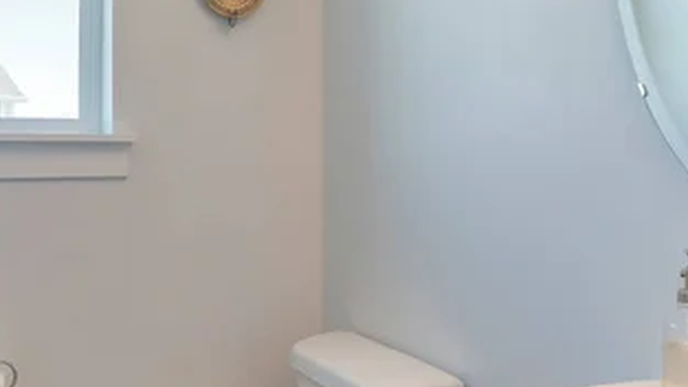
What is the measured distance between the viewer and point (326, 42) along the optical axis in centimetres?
203

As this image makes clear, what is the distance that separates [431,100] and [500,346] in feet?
1.69

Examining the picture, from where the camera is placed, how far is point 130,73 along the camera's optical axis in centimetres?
185

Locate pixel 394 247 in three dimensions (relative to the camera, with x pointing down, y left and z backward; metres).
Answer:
(0.12, -0.12, -1.70)

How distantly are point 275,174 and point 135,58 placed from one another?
1.46 ft

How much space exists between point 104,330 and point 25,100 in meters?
0.56

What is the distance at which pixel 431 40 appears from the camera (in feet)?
5.07

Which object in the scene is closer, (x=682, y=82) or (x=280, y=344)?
(x=682, y=82)

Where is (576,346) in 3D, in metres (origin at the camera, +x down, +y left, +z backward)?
(0.24, -0.36, -1.17)

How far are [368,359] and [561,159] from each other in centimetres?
65

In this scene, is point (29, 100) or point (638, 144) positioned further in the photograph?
point (29, 100)

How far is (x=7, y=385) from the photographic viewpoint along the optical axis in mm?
1766

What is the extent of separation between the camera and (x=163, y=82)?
1882mm

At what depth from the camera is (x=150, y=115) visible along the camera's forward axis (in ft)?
6.14

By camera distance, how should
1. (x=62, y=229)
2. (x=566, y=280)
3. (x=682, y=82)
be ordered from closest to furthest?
(x=682, y=82) → (x=566, y=280) → (x=62, y=229)

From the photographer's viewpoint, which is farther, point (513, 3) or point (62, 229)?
point (62, 229)

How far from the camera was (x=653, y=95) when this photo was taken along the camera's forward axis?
99 centimetres

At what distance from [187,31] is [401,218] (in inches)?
28.1

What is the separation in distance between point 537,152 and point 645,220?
252mm

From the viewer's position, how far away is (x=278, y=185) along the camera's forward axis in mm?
2019

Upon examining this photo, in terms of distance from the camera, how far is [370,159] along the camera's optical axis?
1.81 m

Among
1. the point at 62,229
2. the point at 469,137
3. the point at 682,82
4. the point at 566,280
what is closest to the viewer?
the point at 682,82

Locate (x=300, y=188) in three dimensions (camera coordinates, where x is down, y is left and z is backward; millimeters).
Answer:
(-16, 111, -2047)
